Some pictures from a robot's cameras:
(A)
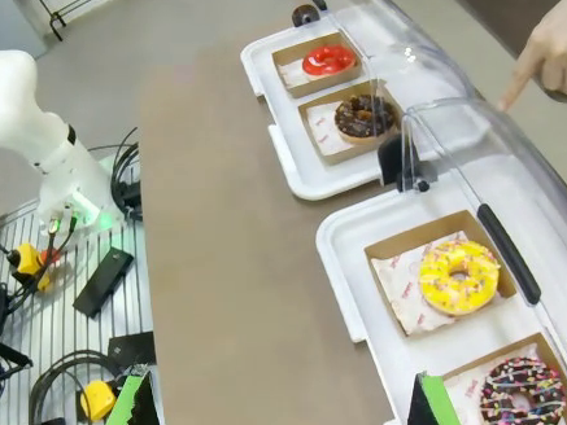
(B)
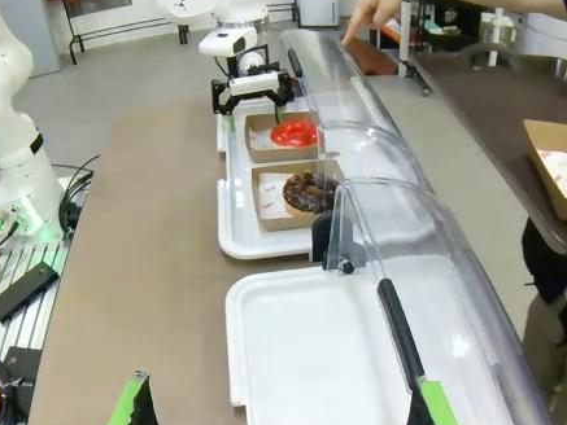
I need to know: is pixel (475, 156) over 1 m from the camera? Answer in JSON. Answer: {"answer": true}
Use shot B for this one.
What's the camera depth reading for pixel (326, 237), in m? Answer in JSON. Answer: {"answer_m": 0.622}
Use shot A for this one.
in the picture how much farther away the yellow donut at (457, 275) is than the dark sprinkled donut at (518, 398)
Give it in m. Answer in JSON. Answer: {"answer_m": 0.119}
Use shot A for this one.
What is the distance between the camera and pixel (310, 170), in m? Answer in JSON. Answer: {"answer_m": 0.698}
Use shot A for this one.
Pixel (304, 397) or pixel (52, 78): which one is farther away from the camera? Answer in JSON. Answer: {"answer": "pixel (52, 78)"}
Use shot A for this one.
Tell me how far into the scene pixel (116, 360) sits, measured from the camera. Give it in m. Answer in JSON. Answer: {"answer_m": 0.757}
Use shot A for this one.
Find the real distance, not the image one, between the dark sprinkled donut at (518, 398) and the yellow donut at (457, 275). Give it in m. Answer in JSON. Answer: {"answer_m": 0.166}
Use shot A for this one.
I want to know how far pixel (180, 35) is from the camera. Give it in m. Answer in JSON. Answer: {"answer_m": 2.942}
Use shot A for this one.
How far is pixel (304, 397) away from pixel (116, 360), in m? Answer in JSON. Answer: {"answer_m": 0.407}
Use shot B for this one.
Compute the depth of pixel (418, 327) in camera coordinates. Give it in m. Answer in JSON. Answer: {"answer_m": 0.545}
